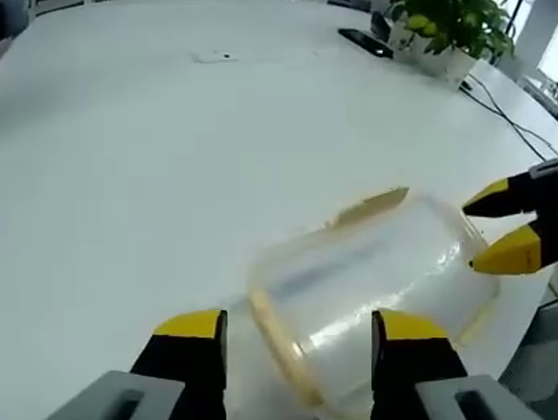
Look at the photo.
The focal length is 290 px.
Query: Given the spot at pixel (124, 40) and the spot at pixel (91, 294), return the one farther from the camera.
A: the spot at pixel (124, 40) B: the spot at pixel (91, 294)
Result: A
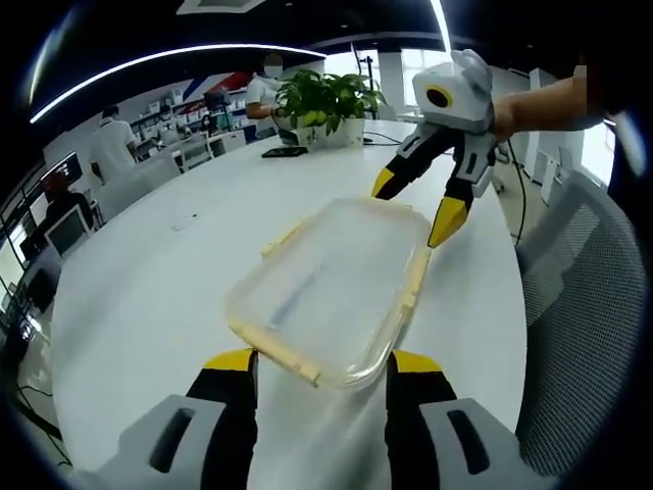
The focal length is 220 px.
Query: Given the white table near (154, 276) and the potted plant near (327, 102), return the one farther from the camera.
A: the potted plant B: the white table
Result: A
